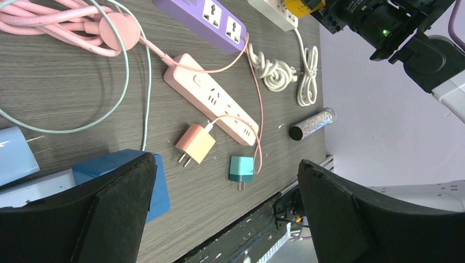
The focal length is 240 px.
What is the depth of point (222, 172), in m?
0.413
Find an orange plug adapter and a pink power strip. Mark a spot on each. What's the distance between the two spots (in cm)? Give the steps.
Orange plug adapter: at (196, 142), depth ≈ 32.9 cm
Pink power strip: at (194, 84), depth ≈ 32.9 cm
Difference in the image plane ≈ 8.1 cm
Depth difference = 32.9 − 32.9 = 0.0 cm
Distance = √(difference in the image plane² + depth difference²) = √(8.1² + 0.0²) = 8.1 cm
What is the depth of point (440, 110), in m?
0.630
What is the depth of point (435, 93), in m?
0.335
